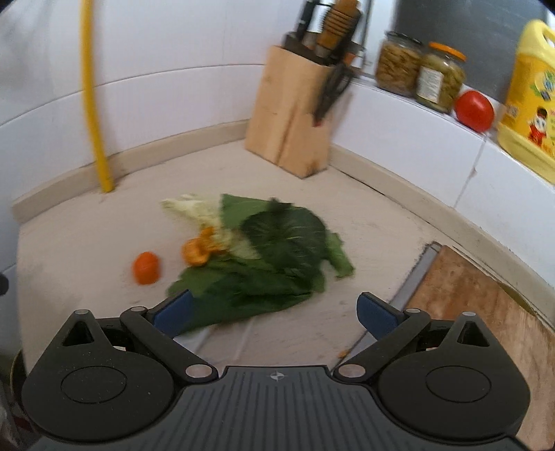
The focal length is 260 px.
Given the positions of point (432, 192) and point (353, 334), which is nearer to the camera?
point (353, 334)

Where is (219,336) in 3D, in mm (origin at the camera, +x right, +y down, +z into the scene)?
(-51, 87, 206)

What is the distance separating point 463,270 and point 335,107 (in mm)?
351

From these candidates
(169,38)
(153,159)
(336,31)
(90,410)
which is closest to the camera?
(90,410)

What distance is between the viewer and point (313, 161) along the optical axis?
0.43 meters

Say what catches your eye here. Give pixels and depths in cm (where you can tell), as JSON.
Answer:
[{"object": "wooden board", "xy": [478, 305], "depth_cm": 22.5}, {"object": "knife block", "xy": [291, 115], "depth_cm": 37.9}, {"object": "beige stone countertop", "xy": [69, 250], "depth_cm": 25.1}, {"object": "orange peel", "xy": [197, 250], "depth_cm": 26.0}, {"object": "pale leafy stalk", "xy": [197, 207]}]

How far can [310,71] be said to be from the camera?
0.32 metres

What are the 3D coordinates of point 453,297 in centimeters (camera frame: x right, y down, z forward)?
(19.5, 7.0, 23.4)

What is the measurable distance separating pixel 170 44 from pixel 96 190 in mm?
275

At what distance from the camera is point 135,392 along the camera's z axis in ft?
0.14

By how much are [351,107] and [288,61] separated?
144mm

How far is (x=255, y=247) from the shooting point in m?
0.27

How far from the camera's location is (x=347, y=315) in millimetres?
239

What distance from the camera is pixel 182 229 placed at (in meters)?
0.30

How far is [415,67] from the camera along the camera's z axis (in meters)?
0.32

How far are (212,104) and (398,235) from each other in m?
0.41

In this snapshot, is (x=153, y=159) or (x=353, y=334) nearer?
(x=353, y=334)

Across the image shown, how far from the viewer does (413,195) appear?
15.01 inches
